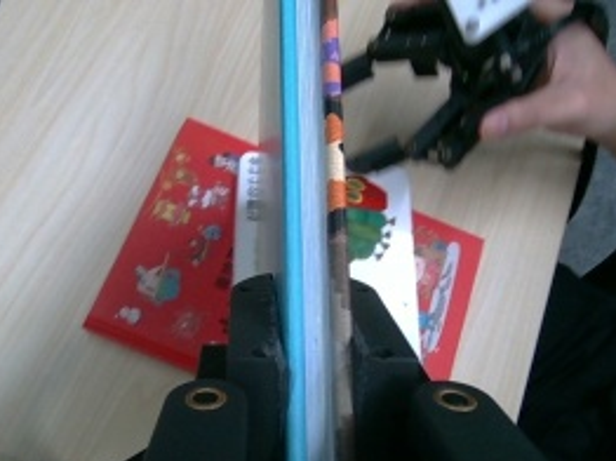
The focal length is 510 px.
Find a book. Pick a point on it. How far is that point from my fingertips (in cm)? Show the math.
Where the fingertips would meet: at (297, 316), depth ≈ 11.4 cm
Book: at (161, 302), depth ≈ 34.5 cm
Ahead = object depth - fingertip depth = 34.5 - 11.4 = 23.1 cm
Right of the fingertips ≈ -7.2 cm
Down from the fingertips ≈ 0.6 cm
Total distance = √(ahead² + right² + down²) = √(23.1² + (-7.2)² + 0.6²) = 24.2 cm
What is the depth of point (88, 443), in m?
0.324
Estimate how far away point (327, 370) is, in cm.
7.9
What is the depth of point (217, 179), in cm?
37.5
